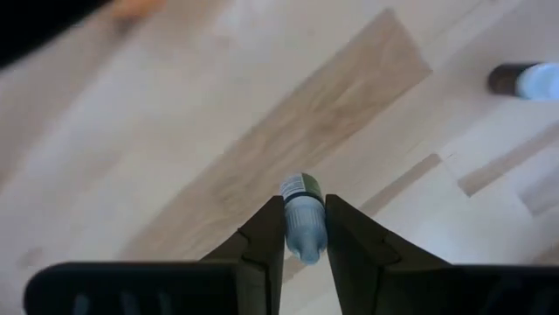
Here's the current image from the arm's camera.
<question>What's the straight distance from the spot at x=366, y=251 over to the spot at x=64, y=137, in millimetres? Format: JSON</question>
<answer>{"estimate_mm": 213}</answer>
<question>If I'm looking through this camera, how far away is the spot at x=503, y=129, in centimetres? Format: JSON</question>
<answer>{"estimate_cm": 18.1}</answer>
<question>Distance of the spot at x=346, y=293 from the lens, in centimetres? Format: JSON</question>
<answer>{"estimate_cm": 7.7}</answer>
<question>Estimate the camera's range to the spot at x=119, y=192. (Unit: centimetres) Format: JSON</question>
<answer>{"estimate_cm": 20.3}</answer>
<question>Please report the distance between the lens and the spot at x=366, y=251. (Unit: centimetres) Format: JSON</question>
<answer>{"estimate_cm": 6.3}</answer>
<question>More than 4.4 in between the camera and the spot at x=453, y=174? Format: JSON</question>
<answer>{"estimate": true}</answer>
